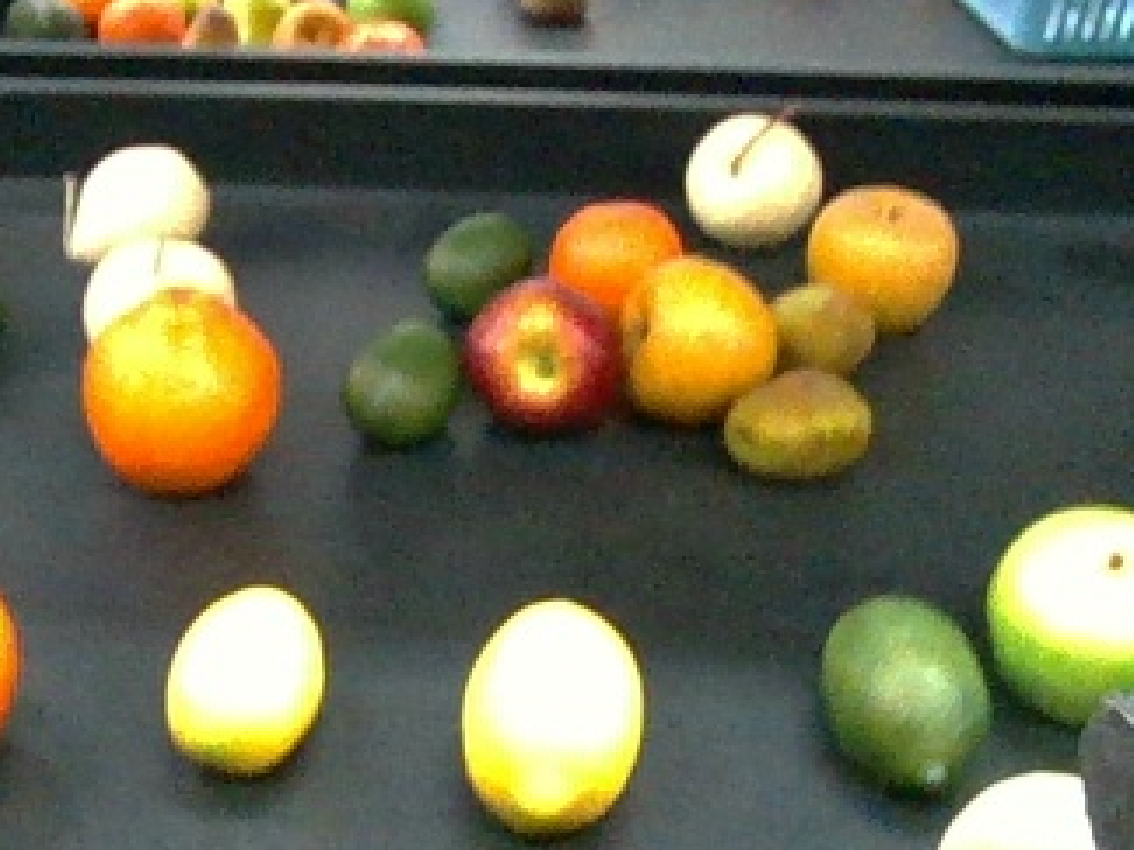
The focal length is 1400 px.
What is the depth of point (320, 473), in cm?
71.1
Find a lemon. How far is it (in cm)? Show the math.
Pixel: (246, 669)
Edges: (245, 589), (245, 774)
Apparent span = 774 − 589 = 185 px
Physical span ≈ 7.5 cm
Distance from the camera = focal length × physical span ÷ apparent span = 1400 × 7.5 ÷ 185 = 56.8 cm
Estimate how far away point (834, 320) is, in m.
0.775
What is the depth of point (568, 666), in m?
0.505
